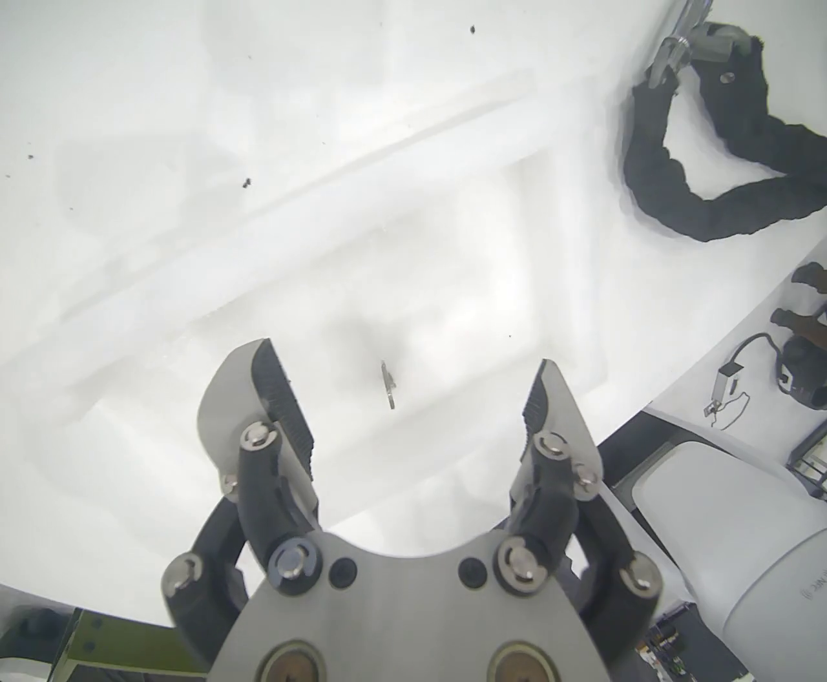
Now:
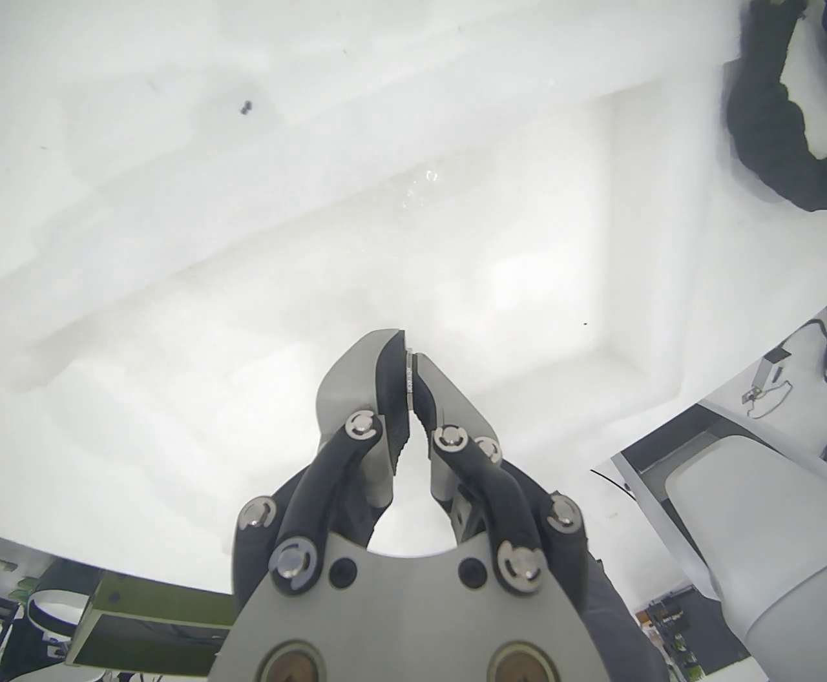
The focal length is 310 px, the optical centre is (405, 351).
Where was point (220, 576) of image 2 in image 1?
hidden
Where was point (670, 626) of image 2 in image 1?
[667, 649]
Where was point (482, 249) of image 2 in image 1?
[433, 286]
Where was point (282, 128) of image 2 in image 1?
[271, 199]
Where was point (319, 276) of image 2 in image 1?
[300, 312]
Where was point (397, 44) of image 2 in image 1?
[357, 140]
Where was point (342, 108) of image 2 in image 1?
[317, 185]
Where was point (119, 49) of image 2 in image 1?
[140, 138]
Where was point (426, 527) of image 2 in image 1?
[406, 547]
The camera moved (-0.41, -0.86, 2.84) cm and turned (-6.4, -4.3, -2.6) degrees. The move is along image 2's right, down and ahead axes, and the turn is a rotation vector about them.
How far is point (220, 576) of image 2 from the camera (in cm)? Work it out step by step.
Match in image 1: hidden, so can't triangulate
Estimated depth: about 27.4 cm
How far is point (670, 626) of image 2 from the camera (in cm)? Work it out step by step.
Match in image 1: (667, 649)
Lens distortion: too large to triangulate
Estimated depth: about 306.5 cm
